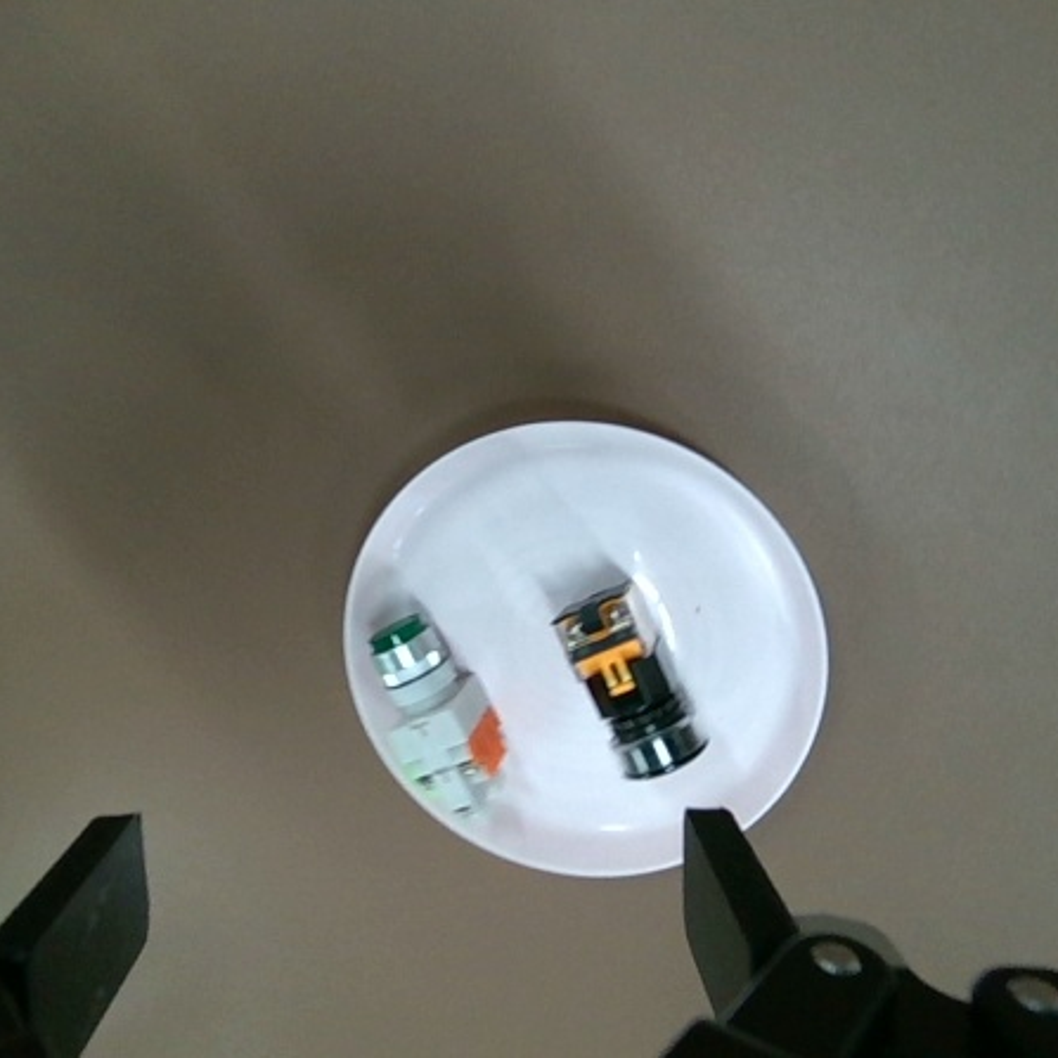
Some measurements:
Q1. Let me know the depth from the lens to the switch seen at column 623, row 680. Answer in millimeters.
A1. The camera is 327mm from the switch seen at column 623, row 680.

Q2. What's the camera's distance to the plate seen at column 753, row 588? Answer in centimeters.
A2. Looks like 34.1cm.

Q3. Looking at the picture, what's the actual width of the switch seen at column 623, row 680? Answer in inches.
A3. Something like 1.1in.

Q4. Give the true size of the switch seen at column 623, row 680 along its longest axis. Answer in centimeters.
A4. 6.7cm, roughly.

